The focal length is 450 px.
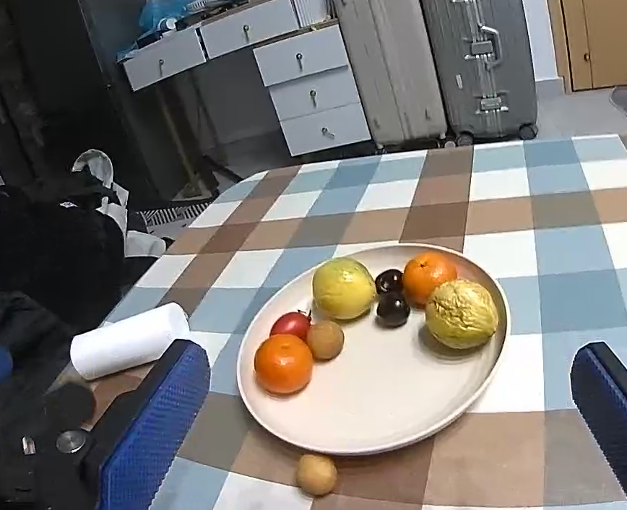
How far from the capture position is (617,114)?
1445 millimetres

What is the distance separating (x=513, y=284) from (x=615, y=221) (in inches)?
5.00

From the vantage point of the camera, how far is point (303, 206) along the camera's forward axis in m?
0.566

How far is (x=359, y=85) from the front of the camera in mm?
1566

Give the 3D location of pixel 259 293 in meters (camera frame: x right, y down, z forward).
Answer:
(-0.054, 0.038, 0.438)

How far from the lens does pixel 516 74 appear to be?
4.427 feet

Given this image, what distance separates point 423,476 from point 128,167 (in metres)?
2.074

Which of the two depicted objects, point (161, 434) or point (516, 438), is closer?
point (161, 434)

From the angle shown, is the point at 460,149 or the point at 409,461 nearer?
the point at 409,461

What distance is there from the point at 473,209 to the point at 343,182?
206 mm

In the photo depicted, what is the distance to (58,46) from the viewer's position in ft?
5.551

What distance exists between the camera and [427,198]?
48.1 cm

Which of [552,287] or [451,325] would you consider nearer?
[451,325]

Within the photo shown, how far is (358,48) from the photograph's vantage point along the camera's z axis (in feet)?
4.817

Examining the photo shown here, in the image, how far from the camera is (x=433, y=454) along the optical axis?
238 mm

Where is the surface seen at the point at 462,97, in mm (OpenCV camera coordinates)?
(527, -568, 1463)

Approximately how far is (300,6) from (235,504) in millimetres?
1608

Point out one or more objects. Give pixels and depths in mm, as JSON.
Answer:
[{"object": "larger orange", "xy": [284, 363], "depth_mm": 299}, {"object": "small tomato", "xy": [291, 326], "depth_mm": 338}, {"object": "brown kiwi", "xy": [325, 340], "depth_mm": 317}, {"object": "yellow-green guava", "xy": [343, 287], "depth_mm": 335}, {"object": "cream plate", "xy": [392, 412], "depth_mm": 271}]
